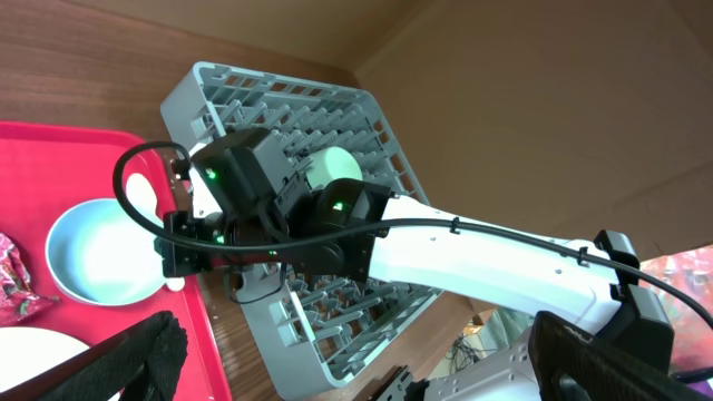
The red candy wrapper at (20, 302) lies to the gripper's left.
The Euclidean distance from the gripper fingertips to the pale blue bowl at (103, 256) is 422 mm.
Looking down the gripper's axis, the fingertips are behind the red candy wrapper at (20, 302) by 183 mm.
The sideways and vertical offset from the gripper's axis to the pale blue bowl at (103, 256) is 287 mm left and 162 mm down.
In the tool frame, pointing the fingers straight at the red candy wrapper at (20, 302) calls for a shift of 309 mm left and 156 mm down.
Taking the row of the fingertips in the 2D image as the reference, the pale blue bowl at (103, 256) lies above it.
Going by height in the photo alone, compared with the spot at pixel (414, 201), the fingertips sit lower.
